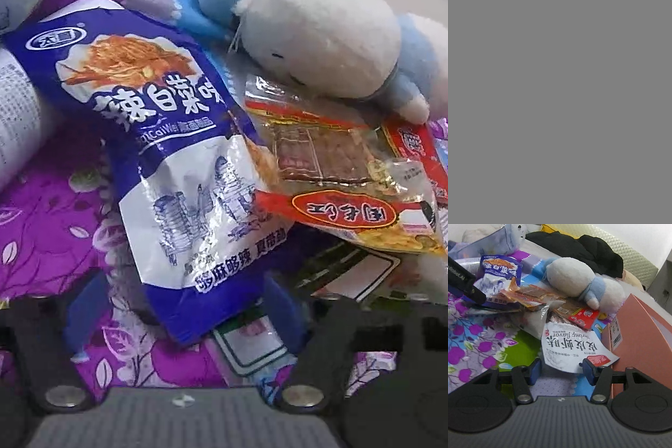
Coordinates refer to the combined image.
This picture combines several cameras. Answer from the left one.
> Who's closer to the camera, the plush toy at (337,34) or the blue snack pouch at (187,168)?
blue snack pouch
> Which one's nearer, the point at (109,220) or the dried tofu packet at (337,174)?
point at (109,220)
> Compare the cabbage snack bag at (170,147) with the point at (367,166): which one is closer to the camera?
cabbage snack bag at (170,147)
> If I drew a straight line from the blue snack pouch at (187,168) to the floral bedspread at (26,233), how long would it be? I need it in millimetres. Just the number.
77
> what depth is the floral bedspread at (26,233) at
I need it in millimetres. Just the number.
162
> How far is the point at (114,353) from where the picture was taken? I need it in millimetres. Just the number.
141
